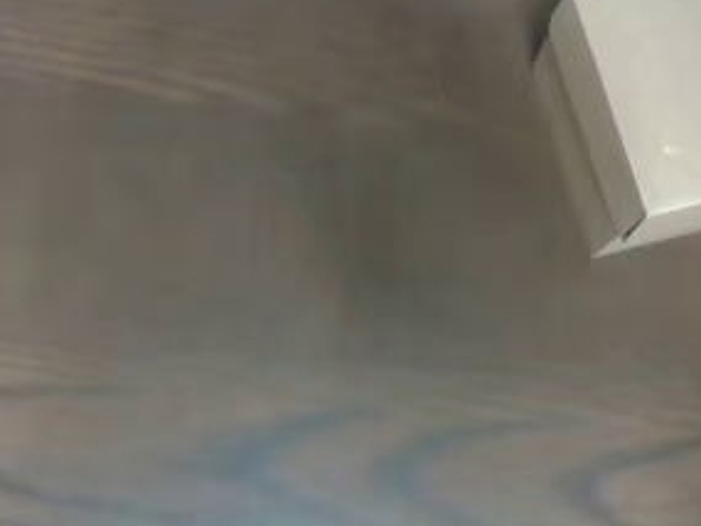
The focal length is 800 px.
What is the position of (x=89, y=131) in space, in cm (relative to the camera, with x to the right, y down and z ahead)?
(-15.8, -8.0, 51.6)

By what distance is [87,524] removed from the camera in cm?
45.8

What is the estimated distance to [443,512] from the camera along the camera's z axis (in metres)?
0.46

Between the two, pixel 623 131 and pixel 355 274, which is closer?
pixel 623 131

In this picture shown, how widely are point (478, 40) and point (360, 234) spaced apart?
15.7 cm

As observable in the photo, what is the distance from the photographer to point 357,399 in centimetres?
47.5

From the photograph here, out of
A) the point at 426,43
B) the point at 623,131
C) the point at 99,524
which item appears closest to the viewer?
the point at 623,131

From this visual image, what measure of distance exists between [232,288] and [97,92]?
0.499 ft

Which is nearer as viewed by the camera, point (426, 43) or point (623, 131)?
point (623, 131)

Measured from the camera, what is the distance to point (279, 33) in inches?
21.05

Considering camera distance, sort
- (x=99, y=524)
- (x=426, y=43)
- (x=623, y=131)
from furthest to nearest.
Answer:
(x=426, y=43) → (x=99, y=524) → (x=623, y=131)

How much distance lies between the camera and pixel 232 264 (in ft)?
1.62

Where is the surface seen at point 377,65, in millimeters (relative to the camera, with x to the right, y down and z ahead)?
(19, -129, 530)

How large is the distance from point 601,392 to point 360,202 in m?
0.19

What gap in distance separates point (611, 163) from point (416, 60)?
16.5 centimetres

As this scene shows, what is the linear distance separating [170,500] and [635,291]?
0.31m

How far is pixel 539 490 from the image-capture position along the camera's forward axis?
0.46 m

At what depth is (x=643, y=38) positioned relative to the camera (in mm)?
424

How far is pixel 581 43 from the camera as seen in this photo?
0.43 metres

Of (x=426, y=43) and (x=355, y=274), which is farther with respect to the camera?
(x=426, y=43)

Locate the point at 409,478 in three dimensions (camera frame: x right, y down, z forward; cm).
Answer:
(3.5, 12.7, 46.4)

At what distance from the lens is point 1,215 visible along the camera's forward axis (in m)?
0.50

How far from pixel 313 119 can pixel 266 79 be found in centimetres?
4.0
